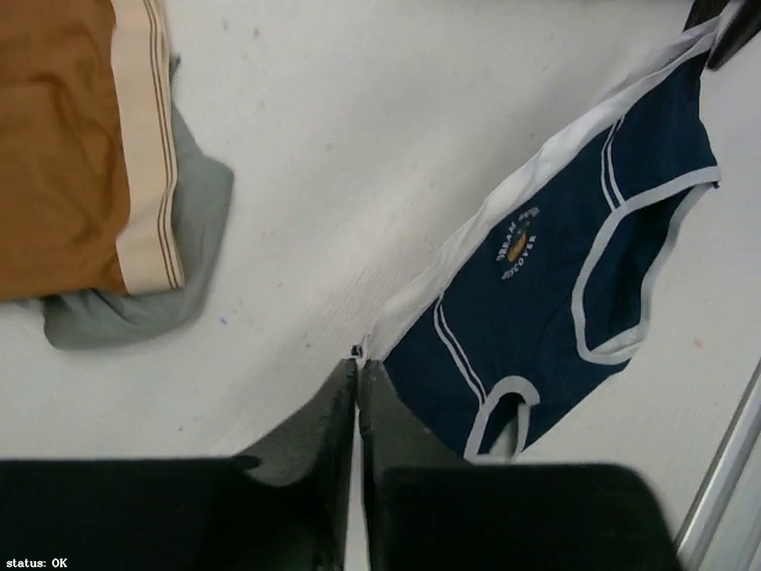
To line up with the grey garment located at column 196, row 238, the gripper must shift left.
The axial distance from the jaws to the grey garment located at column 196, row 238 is 17.2 centimeters.
